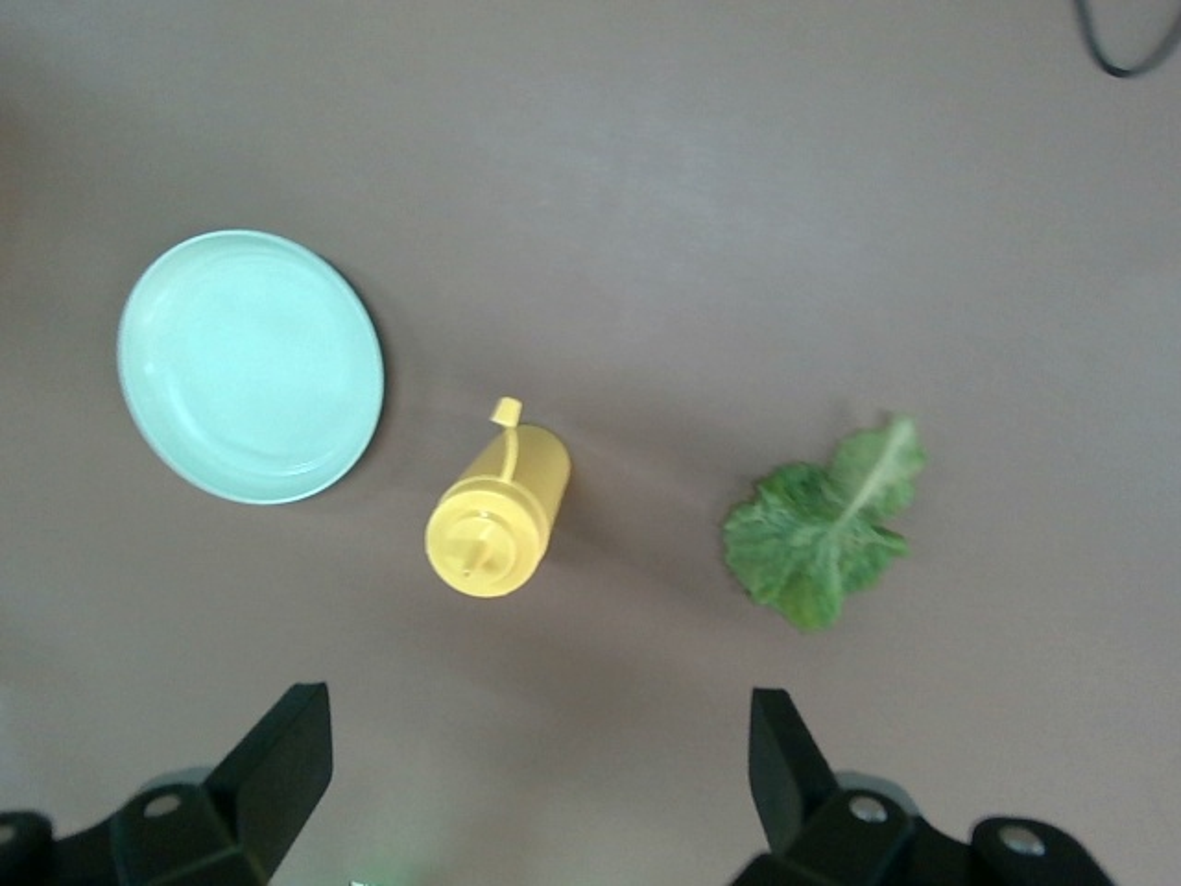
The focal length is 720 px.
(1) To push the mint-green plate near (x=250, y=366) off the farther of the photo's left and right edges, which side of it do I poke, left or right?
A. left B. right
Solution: A.
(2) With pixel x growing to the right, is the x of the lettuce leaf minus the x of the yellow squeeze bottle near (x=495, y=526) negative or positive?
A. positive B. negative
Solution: A.
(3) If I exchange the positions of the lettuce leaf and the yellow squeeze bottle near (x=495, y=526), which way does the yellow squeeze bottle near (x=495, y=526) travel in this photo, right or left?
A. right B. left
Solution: A.
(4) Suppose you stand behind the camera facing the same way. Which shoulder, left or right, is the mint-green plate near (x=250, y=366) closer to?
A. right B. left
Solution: B.
